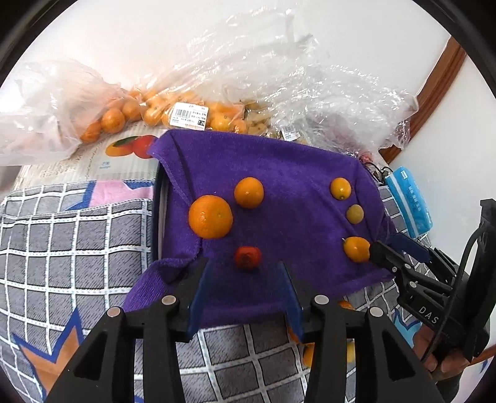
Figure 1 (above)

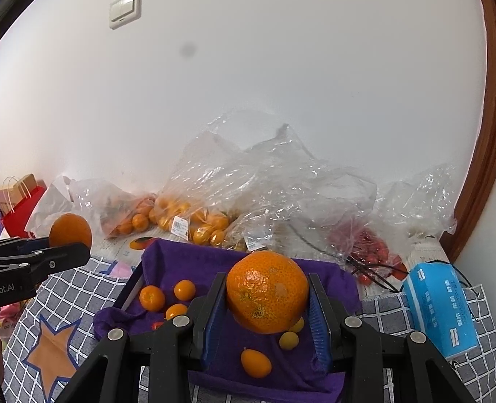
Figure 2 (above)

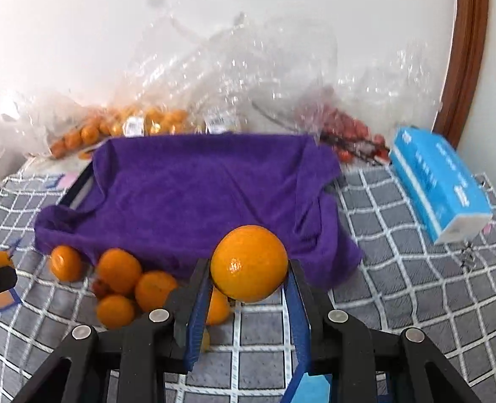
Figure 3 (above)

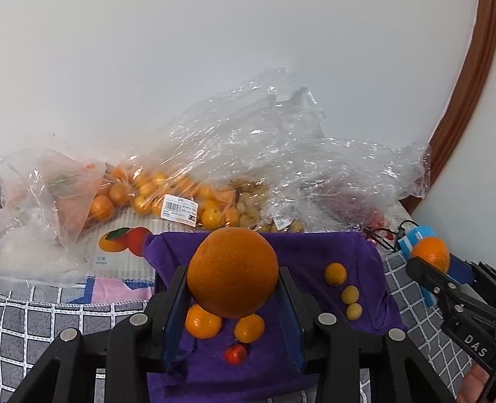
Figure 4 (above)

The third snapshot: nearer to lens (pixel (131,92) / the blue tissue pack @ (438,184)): The blue tissue pack @ (438,184)
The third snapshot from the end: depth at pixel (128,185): 54.8 cm
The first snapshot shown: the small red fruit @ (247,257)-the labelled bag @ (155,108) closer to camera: The small red fruit
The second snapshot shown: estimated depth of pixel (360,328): 6.4 cm
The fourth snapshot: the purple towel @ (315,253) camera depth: 35.9 cm
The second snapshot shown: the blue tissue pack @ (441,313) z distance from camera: 18.2 cm
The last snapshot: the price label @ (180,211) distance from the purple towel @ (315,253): 21.4 cm
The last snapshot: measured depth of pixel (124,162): 34.9 cm
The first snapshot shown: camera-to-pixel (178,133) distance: 20.3 cm
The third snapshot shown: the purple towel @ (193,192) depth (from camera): 32.6 cm
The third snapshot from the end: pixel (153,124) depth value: 44.4 cm
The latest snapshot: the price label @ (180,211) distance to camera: 34.0 cm
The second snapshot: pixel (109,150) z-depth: 50.3 cm
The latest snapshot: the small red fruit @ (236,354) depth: 21.9 cm
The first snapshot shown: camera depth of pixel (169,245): 16.2 cm
